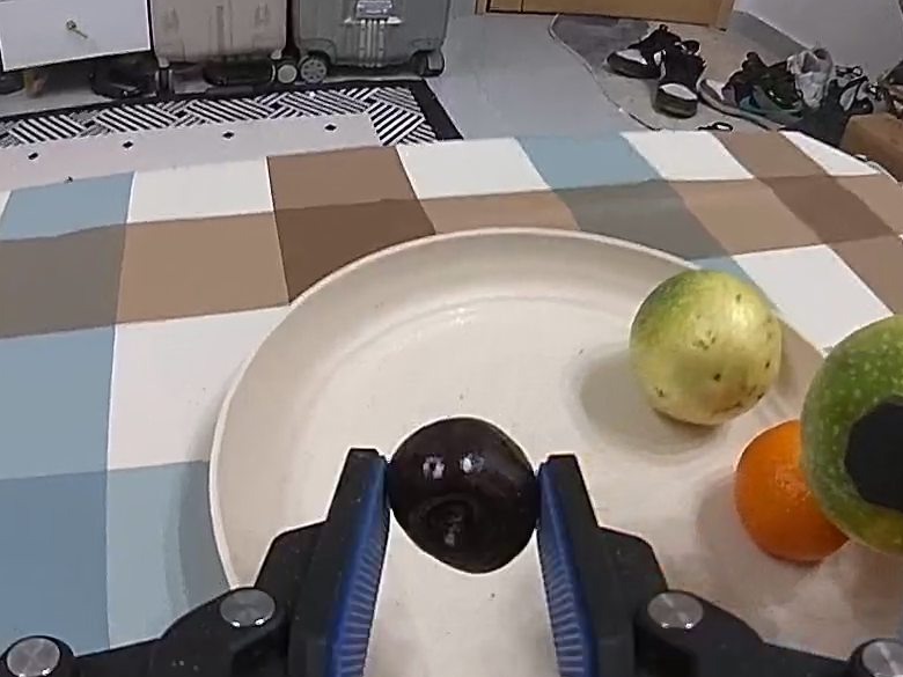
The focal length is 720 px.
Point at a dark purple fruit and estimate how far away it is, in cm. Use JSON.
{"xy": [464, 508], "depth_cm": 12.0}
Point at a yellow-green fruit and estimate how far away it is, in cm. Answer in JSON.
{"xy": [704, 346], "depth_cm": 23.4}
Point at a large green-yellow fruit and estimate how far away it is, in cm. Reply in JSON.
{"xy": [897, 365], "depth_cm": 11.8}
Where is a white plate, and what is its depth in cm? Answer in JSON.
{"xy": [366, 375], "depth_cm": 26.6}
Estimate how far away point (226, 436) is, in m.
0.206
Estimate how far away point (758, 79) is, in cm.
185.5
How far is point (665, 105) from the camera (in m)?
1.781
